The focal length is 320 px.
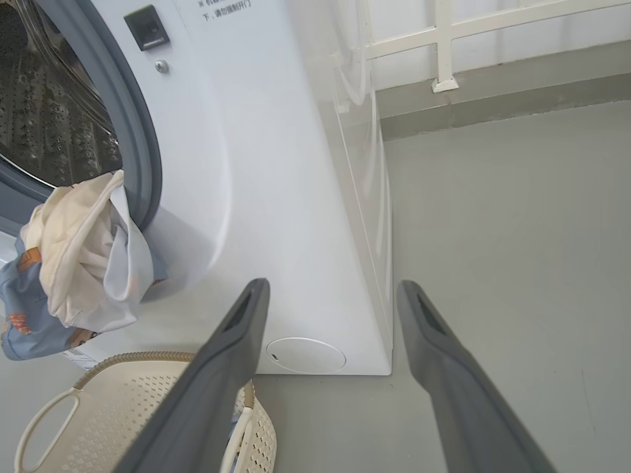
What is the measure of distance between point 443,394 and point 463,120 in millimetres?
900

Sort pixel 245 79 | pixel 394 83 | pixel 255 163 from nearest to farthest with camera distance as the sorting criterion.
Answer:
pixel 245 79 < pixel 255 163 < pixel 394 83

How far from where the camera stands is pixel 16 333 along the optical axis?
0.924ft

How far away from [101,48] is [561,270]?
0.61 meters

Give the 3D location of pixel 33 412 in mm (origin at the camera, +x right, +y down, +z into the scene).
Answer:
(-548, 342, 610)

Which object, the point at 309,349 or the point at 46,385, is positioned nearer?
the point at 309,349

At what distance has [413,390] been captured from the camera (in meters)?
0.42

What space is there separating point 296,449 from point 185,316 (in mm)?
225

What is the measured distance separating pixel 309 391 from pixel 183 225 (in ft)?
1.00

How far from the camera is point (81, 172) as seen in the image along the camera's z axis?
0.57 m

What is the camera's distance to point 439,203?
65.5 cm

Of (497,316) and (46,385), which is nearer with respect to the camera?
(497,316)

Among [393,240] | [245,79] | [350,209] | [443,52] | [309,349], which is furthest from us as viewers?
[443,52]

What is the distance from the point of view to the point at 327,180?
0.23 meters

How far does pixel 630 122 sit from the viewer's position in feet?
2.14

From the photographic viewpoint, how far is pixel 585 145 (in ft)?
2.12

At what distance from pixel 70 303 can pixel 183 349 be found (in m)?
0.22

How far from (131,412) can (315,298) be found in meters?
0.38

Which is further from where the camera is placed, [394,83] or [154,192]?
[394,83]

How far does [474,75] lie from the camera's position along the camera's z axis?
34.54 inches

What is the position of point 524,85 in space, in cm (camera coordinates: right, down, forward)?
(51.9, -37.7, 76.8)

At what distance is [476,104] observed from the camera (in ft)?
2.60

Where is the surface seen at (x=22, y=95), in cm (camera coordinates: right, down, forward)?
(-47.8, -23.0, 51.1)
